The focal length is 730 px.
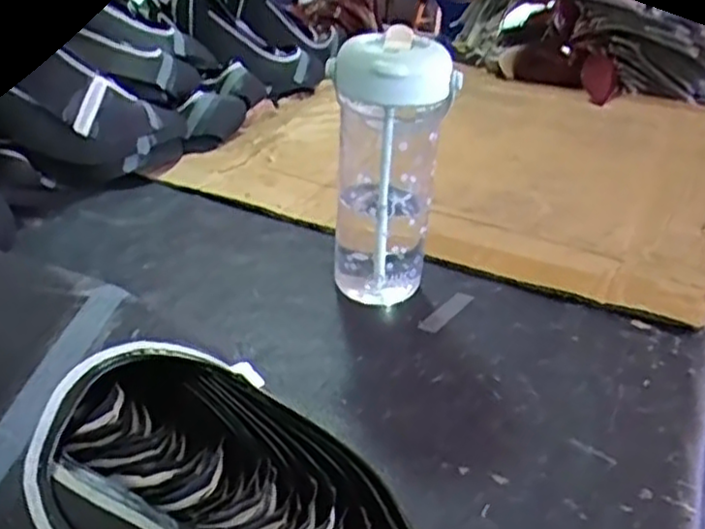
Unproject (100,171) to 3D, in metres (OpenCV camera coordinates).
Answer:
(-0.279, -0.103, 0.807)

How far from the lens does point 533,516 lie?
16.79 inches

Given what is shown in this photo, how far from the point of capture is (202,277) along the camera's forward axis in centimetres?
66.2

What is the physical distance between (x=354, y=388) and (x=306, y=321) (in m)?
0.103

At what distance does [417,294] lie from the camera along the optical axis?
642mm

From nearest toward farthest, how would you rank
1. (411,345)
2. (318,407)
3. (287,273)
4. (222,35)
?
(318,407) < (411,345) < (287,273) < (222,35)

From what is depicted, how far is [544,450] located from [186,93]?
0.668m

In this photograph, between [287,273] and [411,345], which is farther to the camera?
[287,273]

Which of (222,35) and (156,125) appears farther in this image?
(222,35)

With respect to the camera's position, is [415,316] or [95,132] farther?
[95,132]

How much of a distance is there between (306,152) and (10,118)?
0.347 meters

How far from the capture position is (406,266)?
631 millimetres

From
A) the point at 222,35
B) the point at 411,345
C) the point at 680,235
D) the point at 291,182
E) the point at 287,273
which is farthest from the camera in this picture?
the point at 222,35

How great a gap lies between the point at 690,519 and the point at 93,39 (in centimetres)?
79.8

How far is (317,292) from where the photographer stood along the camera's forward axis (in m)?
0.648

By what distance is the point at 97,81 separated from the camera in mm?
781

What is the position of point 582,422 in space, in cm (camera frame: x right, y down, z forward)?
(16.0, 11.0, 50.7)

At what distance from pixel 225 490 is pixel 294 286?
31.6cm

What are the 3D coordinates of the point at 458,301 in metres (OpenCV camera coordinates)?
(0.092, 0.032, 0.629)

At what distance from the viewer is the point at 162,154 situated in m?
0.853

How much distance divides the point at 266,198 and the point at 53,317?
1.470ft

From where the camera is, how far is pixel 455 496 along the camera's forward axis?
0.441 metres

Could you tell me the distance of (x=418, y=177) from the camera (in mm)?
581
